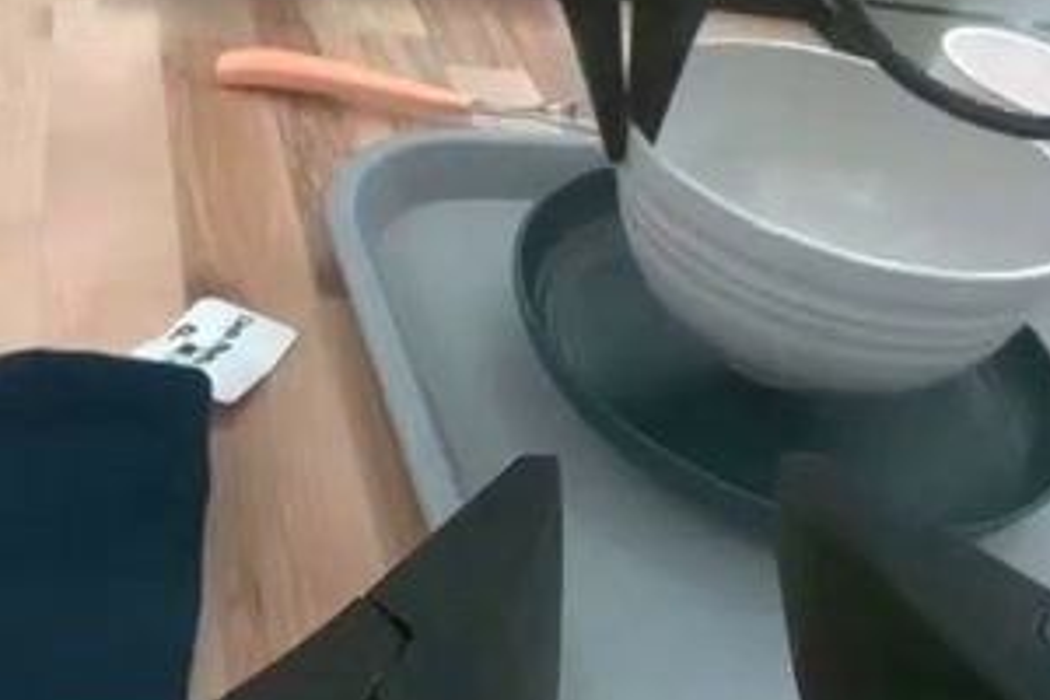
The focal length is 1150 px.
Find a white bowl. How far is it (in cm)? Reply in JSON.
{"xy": [859, 222], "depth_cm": 40.5}
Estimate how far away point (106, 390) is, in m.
0.31
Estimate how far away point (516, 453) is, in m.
0.35
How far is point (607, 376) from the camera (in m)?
0.37
